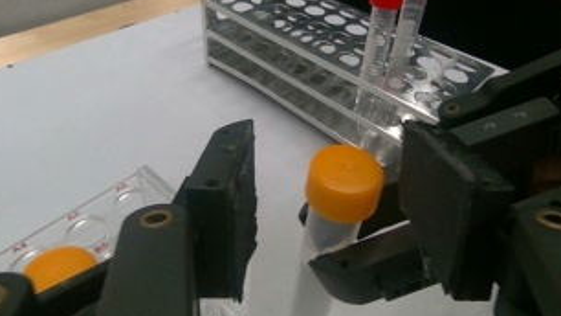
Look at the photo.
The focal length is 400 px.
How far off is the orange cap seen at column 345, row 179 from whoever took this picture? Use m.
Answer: 0.106 m
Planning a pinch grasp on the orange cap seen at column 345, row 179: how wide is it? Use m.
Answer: 0.019 m
